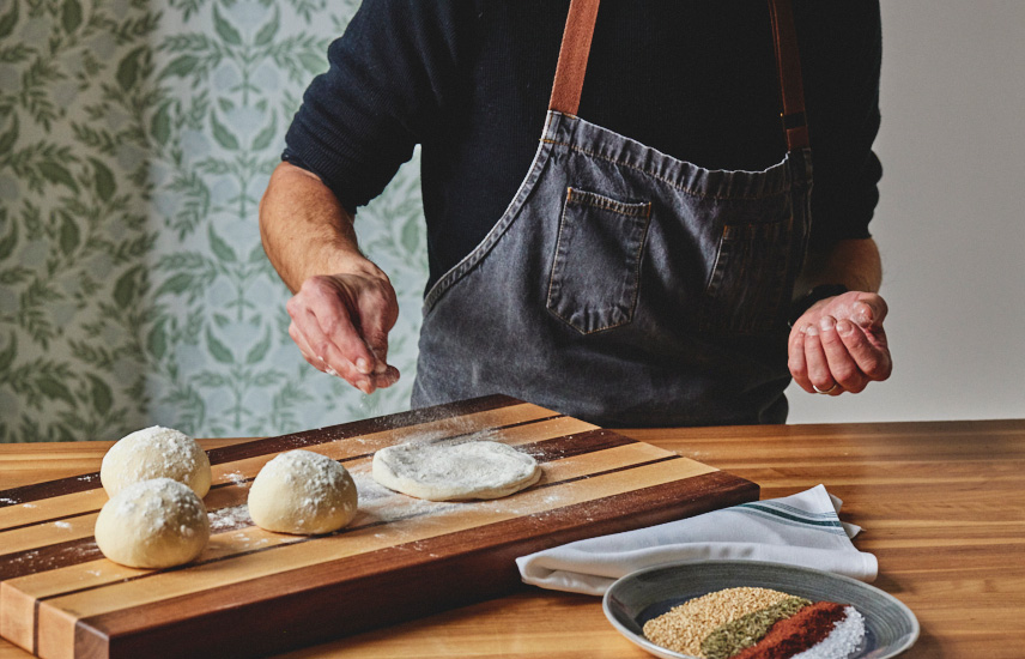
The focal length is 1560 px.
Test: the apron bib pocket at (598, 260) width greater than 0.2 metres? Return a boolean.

False

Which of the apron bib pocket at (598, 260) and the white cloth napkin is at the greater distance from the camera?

I think the apron bib pocket.

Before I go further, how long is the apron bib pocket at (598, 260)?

Estimated 0.15 metres.

